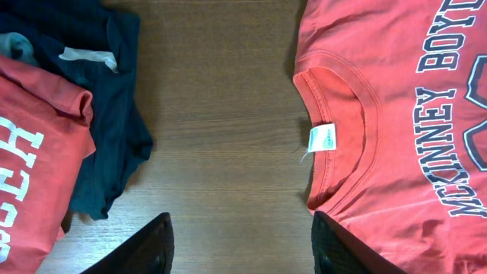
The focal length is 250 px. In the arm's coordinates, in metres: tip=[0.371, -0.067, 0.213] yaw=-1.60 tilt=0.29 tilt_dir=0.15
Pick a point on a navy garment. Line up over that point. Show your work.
Navy garment: at (59, 23)
Going straight down, the gripper lands at: (253, 135)
Gap right in the image ~ -0.215 m
Gap up in the image ~ 0.126 m
Image right, in the arm's axes = (cos(yaw), sin(yaw)) = (cos(-1.60), sin(-1.60)) = (-0.029, -1.000)
Image up, in the arm's axes = (-sin(yaw), cos(yaw)) = (1.000, -0.029)
Move = gap right * image right + gap up * image up = -0.215 * (-0.029, -1.000) + 0.126 * (1.000, -0.029) = (0.132, 0.211) m
New position = tip + move = (0.371, -0.067) + (0.132, 0.211) = (0.503, 0.144) m
Length of the move = sqrt(0.132**2 + 0.211**2) = 0.249 m
Lined up to begin with (within 0.02 m)? 0.249 >= 0.02, so no
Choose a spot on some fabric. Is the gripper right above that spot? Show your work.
Fabric: at (46, 113)
Going straight down, the gripper lands at: (253, 135)
Gap right in the image ~ -0.190 m
Gap up in the image ~ 0.031 m
Image right, in the arm's axes = (cos(yaw), sin(yaw)) = (cos(-1.60), sin(-1.60)) = (-0.029, -1.000)
Image up, in the arm's axes = (-sin(yaw), cos(yaw)) = (1.000, -0.029)
Move = gap right * image right + gap up * image up = -0.190 * (-0.029, -1.000) + 0.031 * (1.000, -0.029) = (0.037, 0.189) m
New position = tip + move = (0.371, -0.067) + (0.037, 0.189) = (0.408, 0.122) m
Length of the move = sqrt(0.037**2 + 0.189**2) = 0.193 m
Lined up (within 0.02 m)? 0.193 >= 0.02, so no
